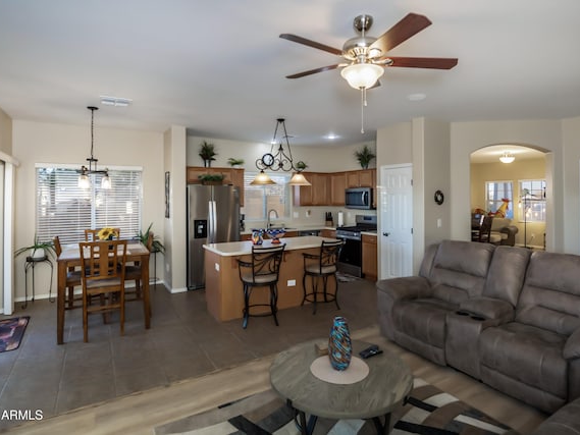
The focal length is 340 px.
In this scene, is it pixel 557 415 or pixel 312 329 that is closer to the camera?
pixel 557 415

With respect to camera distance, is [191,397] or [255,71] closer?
[191,397]

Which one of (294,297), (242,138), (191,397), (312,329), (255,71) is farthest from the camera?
(242,138)

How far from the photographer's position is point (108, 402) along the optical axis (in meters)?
2.61

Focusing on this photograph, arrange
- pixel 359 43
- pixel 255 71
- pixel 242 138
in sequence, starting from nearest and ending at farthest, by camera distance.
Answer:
pixel 359 43
pixel 255 71
pixel 242 138

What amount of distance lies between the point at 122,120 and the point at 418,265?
4.98m

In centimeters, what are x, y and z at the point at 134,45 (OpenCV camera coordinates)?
(-121, -134, 270)

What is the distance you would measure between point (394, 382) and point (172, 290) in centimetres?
442

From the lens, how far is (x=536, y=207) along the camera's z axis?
9943mm

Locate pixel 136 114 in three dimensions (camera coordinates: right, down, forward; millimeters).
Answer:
(-2129, -1426, 4802)

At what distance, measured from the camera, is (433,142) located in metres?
5.16

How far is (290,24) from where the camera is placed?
2.39 m

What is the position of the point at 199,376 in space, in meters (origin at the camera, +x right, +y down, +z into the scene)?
(-0.78, 1.37, 2.99)

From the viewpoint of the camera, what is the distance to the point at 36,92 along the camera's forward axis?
12.7 feet

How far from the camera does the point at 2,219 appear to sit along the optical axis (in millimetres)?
4651

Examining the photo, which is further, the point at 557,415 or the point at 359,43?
the point at 359,43

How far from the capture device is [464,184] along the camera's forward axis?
5.39 meters

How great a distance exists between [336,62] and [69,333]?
13.4 ft

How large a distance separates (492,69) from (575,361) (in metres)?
2.52

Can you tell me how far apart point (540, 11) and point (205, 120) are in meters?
4.16

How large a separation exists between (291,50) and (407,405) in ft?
9.36

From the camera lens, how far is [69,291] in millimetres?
4509

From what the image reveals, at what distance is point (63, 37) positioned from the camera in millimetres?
2583
